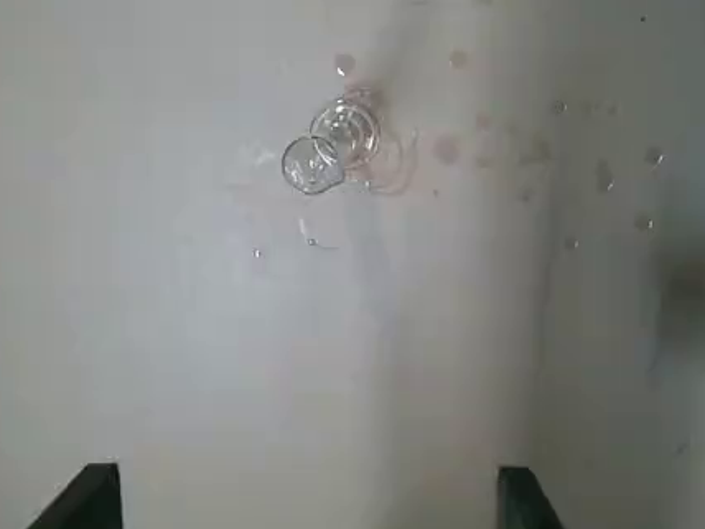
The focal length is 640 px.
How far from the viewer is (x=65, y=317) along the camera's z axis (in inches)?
24.17

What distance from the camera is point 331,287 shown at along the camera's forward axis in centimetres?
59.2

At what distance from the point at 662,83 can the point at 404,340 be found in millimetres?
314

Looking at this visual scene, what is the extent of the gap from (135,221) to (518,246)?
34.8 centimetres

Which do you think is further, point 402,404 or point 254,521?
point 254,521

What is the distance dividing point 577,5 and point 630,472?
43.8 centimetres

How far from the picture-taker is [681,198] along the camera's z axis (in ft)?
1.824

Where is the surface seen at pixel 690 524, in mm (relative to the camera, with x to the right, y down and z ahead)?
(340, 262, 638)

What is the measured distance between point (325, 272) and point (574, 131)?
250mm

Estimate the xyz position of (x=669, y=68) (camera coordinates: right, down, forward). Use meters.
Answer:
(0.263, -0.162, 0.529)

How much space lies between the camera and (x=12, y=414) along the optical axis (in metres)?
0.645

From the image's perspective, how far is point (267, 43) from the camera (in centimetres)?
53.9

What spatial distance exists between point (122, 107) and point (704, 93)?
1.627 ft

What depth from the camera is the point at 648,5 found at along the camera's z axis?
20.36 inches

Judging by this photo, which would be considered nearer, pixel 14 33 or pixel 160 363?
pixel 14 33

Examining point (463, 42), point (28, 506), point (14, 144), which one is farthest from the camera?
point (28, 506)

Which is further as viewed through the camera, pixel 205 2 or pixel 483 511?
pixel 483 511

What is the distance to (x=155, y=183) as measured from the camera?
575 mm

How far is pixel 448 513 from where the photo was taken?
25.54 inches

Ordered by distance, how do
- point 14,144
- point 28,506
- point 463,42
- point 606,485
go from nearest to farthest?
point 463,42, point 14,144, point 606,485, point 28,506

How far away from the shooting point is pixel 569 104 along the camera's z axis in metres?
0.540

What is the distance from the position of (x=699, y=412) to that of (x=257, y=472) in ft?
1.424

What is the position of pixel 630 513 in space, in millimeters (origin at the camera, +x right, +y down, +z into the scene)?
(278, 250, 638)
